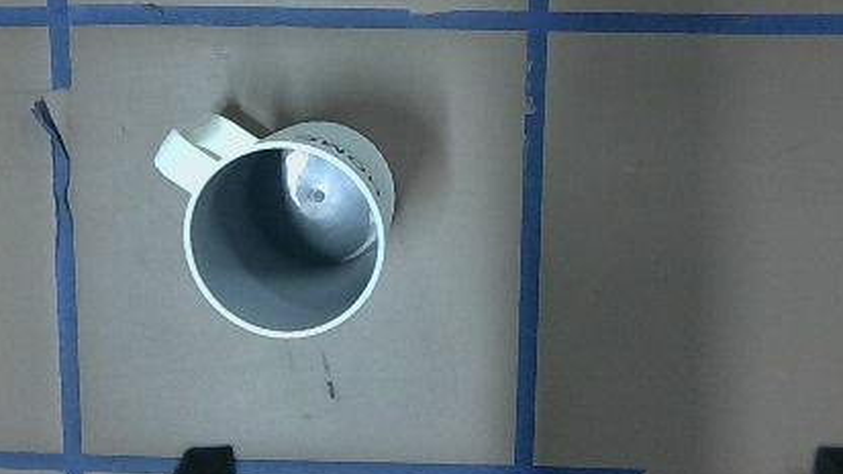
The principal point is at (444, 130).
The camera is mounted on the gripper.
vector from the fingertips to the cup, camera axes (x forward, y left, z up), in centimetres? (32.8, 9.2, 1.7)
camera frame (x forward, y left, z up): where is the handle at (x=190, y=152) relative to the fingertip point, in centimetres? (24.4, 12.1, 4.8)
